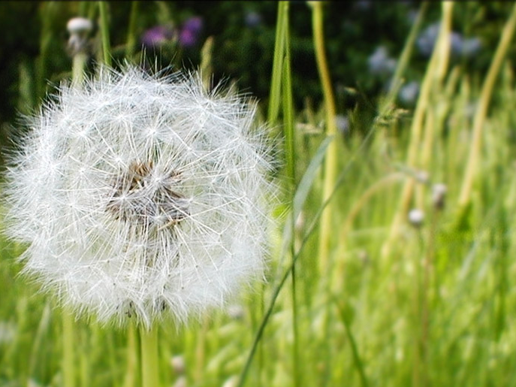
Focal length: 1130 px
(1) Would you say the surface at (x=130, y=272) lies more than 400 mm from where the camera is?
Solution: no
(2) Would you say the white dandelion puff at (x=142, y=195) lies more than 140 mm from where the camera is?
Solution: yes
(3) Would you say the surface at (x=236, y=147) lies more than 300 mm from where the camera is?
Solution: no
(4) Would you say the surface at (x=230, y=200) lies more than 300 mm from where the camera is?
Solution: no
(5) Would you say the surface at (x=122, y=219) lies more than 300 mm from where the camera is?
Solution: no
